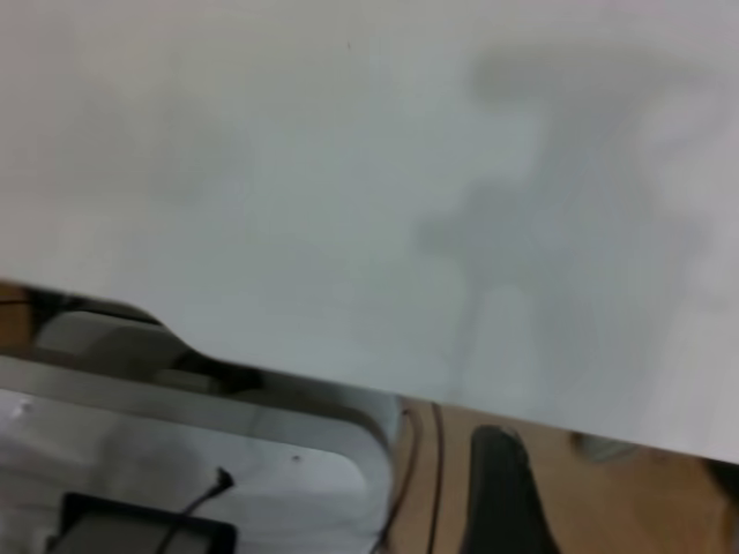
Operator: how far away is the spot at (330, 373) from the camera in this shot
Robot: 0.438 metres.
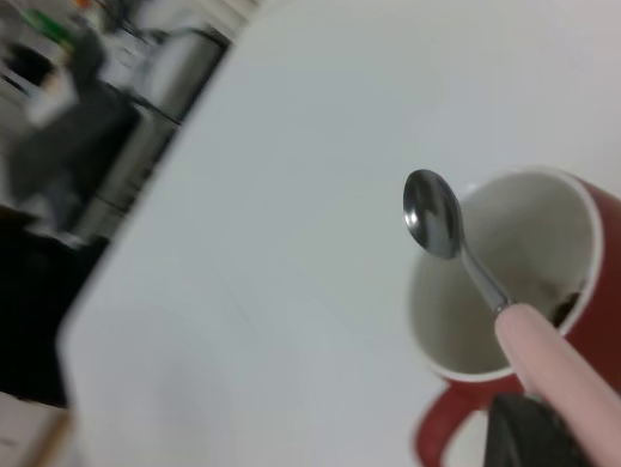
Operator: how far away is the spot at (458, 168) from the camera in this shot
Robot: 0.426 metres.
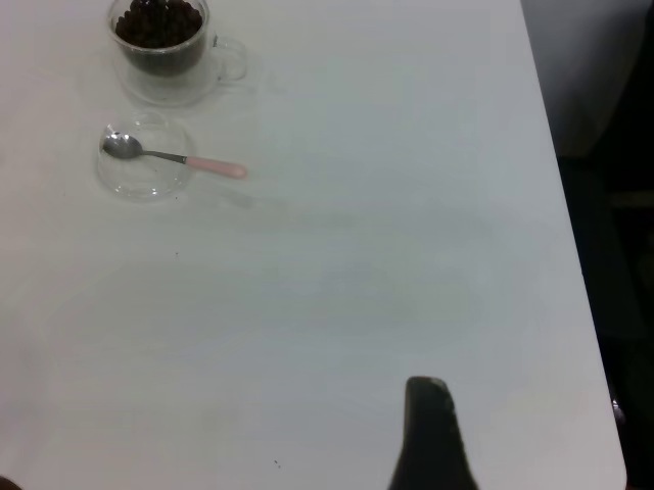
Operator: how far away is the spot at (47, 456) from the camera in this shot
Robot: 0.435 metres.
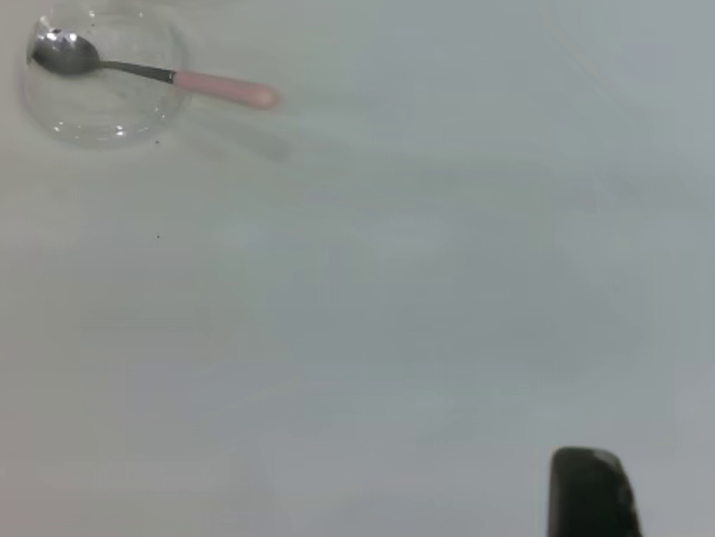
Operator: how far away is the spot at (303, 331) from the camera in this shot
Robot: 0.500 metres.
